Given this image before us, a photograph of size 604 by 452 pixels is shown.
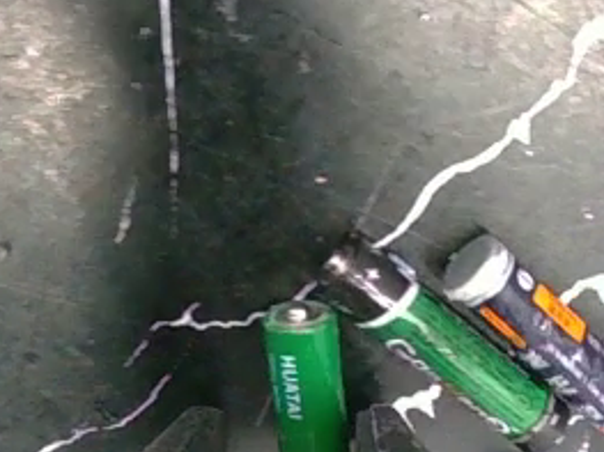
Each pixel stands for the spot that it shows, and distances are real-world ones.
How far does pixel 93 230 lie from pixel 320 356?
0.118ft

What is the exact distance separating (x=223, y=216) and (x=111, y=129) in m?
0.02

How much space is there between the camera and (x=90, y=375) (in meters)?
0.15

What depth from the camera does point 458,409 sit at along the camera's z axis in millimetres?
152

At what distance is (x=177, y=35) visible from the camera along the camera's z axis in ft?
0.43

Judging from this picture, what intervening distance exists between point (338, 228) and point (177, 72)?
3.0 cm

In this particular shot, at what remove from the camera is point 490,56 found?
0.13 meters

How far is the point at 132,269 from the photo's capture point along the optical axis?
0.14m

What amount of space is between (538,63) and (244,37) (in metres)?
0.04

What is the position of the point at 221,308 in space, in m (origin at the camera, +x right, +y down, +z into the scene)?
(-0.011, 0.012, 0.144)

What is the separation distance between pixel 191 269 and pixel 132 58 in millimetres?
30

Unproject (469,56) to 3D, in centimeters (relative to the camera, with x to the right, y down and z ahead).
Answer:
(2.2, -2.2, 13.2)

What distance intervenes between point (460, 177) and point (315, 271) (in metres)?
0.02

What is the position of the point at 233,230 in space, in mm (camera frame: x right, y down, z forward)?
(-9, 1, 140)

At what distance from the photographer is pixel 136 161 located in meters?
0.14

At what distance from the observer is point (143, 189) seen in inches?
5.40

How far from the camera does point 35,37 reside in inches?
5.09

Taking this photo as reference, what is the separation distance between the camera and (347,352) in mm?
147
